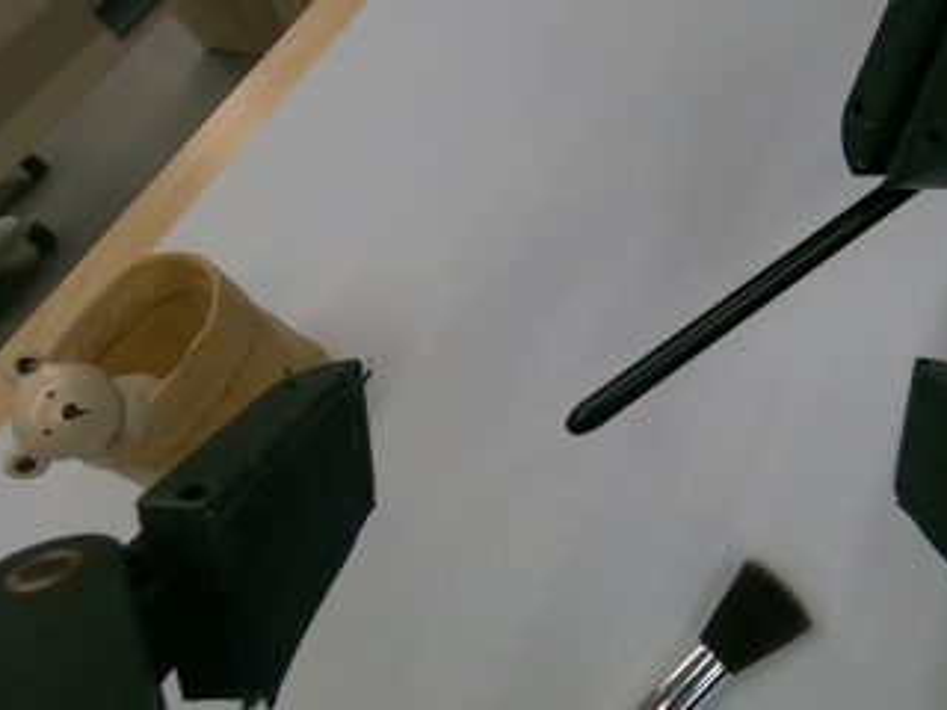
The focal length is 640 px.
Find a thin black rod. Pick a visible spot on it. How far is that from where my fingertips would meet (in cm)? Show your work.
Where the fingertips would meet: pixel (628, 391), depth ≈ 11.2 cm
Thin black rod: pixel (818, 247), depth ≈ 12.2 cm
Forward = object depth - fingertip depth = 12.2 - 11.2 = 1.0 cm
Right of the fingertips ≈ 3.7 cm
Down from the fingertips ≈ -2.7 cm
Straight-line distance = √(forward² + right² + down²) = √(1.0² + 3.7² + (-2.7)²) = 4.7 cm
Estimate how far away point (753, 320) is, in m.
0.24
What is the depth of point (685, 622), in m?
0.20
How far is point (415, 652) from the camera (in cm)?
21.4
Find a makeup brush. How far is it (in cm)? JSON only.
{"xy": [759, 622], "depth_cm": 17.7}
